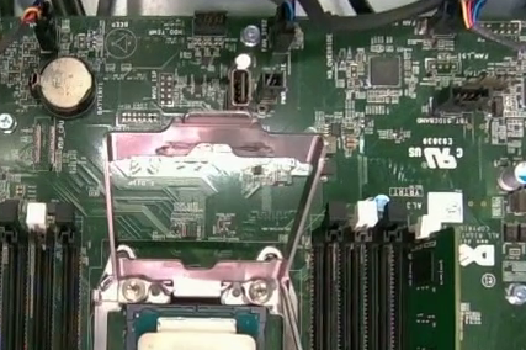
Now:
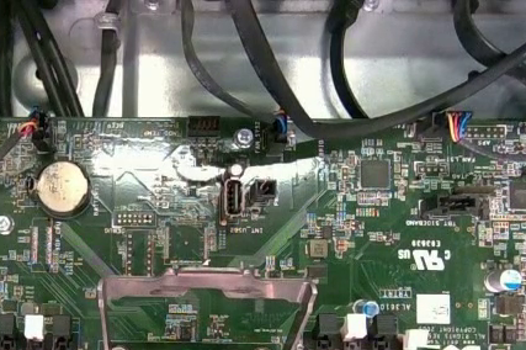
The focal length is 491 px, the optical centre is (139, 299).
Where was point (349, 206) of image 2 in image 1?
[358, 104]
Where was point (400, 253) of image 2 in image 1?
[411, 151]
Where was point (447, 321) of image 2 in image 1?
[460, 219]
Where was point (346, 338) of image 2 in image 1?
[357, 227]
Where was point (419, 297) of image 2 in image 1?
[430, 195]
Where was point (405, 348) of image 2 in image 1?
[418, 237]
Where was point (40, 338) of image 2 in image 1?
[42, 227]
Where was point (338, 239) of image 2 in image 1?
[346, 137]
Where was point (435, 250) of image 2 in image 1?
[447, 148]
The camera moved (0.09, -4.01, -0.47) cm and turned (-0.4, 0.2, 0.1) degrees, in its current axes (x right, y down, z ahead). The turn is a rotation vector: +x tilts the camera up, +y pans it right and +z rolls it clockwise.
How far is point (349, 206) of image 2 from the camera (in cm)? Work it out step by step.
Match in image 1: (358, 104)
Lens distortion: small
Without the rotation = (358, 104) rotated by (0.4, -0.2, -0.1) degrees = (356, 100)
Disparity in y = 100 − 206 = -106 px
Pixels from centre = 100 − 299 = -199 px
Depth = (focal length × move down − pixels from centre × move ahead) ÷ disparity = (491 × (-4.01) − (-199) × (-0.47)) ÷ (-106) = (-1968.91 − 93.53) ÷ (-106) = -2062.44 ÷ (-106) = 19.5 cm
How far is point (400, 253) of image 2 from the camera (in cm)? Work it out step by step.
Match in image 1: (411, 151)
Lens distortion: small
Without the rotation = (411, 151) rotated by (0.4, -0.2, -0.1) degrees = (409, 147)
Disparity in y = 147 − 253 = -106 px
Pixels from centre = 147 − 299 = -152 px
Depth = (focal length × move down − pixels from centre × move ahead) ÷ disparity = (491 × (-4.01) − (-152) × (-0.47)) ÷ (-106) = (-1968.91 − 71.44) ÷ (-106) = -2040.35 ÷ (-106) = 19.2 cm
